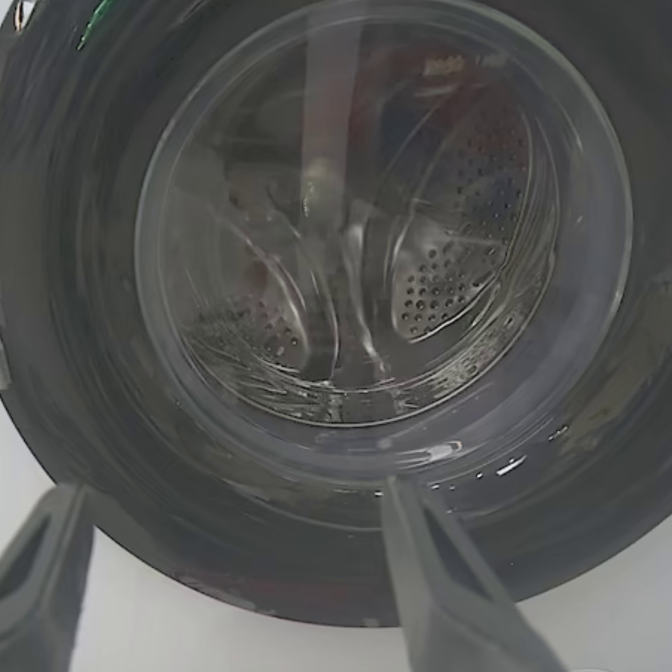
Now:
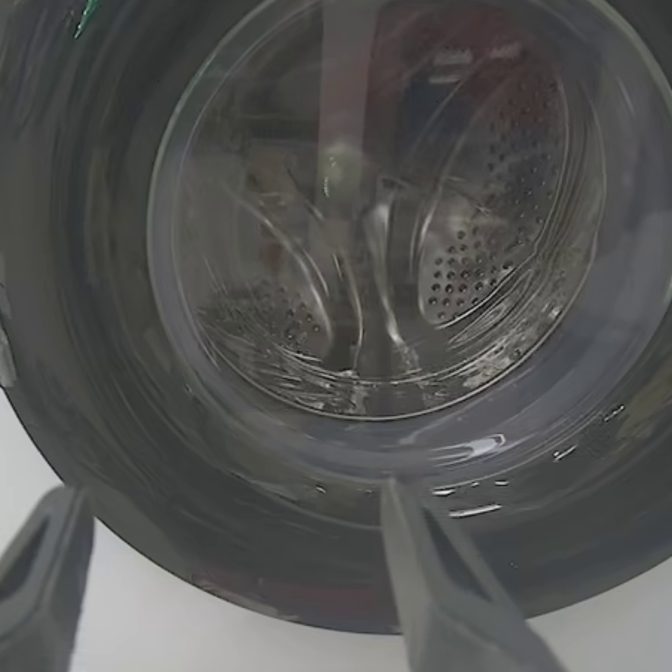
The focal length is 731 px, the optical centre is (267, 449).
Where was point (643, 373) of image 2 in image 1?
[592, 383]
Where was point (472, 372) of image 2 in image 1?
[438, 382]
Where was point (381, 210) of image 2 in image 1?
[355, 230]
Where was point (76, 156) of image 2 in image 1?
[71, 180]
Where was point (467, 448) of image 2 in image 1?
[426, 453]
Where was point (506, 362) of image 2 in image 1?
[469, 373]
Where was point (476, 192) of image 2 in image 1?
[445, 214]
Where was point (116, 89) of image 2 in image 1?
[109, 120]
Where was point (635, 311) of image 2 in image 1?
[586, 326]
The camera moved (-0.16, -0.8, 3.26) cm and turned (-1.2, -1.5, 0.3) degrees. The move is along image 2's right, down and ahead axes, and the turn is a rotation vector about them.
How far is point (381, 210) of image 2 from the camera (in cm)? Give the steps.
Match in image 1: (355, 230)
Lens distortion: small
Without the rotation = (355, 230) rotated by (1.2, 1.5, -0.3) degrees = (374, 212)
Shift in x = 374 − 381 = -7 px, too small to triangulate
Depth by eye ≈ 44.8 cm
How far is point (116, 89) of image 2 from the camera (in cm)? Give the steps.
Match in image 1: (109, 120)
Lens distortion: small
Without the rotation = (109, 120) rotated by (1.2, 1.5, -0.3) degrees = (126, 104)
Shift in y = 104 − 89 = 15 px
Pixels from centre = 104 − 449 = -345 px
Depth = (focal length × move down − pixels from centre × move ahead) ÷ shift = (731 × (-0.8) − (-345) × 3.26) ÷ 15 = (-584.8 − (-1124.7)) ÷ 15 = 539.9 ÷ 15 = 36.0 cm
